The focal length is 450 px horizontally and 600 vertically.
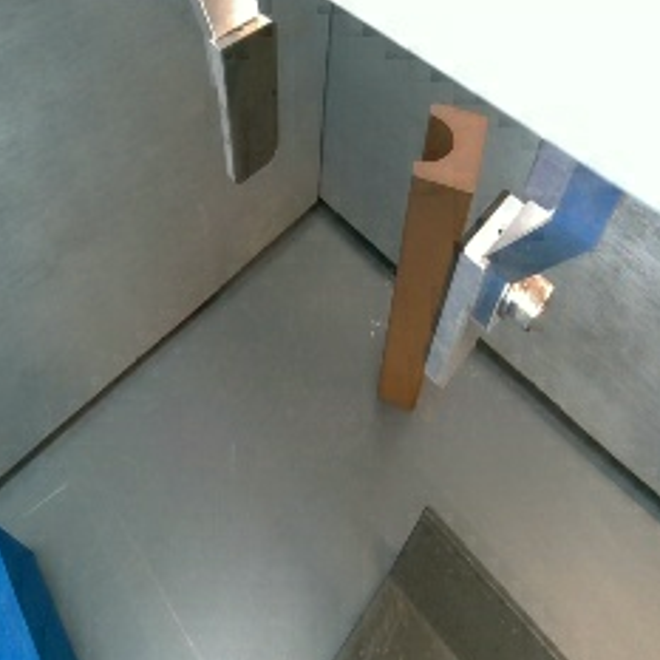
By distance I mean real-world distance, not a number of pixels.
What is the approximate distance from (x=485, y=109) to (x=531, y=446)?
0.623 feet

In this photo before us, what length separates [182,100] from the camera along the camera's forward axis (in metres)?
0.336

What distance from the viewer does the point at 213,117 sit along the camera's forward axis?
1.151 ft

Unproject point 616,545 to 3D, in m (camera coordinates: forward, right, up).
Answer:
(0.283, 0.179, -0.101)

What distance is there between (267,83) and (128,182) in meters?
0.239

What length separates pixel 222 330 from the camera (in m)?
0.349

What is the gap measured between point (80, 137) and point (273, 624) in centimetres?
27.1

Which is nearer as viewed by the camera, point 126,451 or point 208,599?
point 208,599

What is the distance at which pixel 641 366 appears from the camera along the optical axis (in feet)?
0.963

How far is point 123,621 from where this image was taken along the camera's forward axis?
0.250m

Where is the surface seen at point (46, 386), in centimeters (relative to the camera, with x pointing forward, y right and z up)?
(29.1, -19.3, -2.9)

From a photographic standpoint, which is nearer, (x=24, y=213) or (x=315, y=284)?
(x=24, y=213)

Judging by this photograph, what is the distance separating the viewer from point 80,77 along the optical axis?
11.68 inches

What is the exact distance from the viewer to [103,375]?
0.311 metres

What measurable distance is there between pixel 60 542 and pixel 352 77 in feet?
1.160

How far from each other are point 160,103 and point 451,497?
297 millimetres

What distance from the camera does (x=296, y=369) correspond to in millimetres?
335

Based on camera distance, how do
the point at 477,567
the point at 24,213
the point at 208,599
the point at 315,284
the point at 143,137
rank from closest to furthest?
the point at 477,567 → the point at 208,599 → the point at 24,213 → the point at 143,137 → the point at 315,284

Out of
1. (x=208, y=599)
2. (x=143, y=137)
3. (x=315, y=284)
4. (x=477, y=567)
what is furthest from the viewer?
(x=315, y=284)

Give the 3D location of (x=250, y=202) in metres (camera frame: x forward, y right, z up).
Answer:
(0.373, -0.067, 0.081)

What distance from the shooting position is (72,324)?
11.76 inches

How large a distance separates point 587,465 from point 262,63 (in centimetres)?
29.8

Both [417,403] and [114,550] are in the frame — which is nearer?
[114,550]
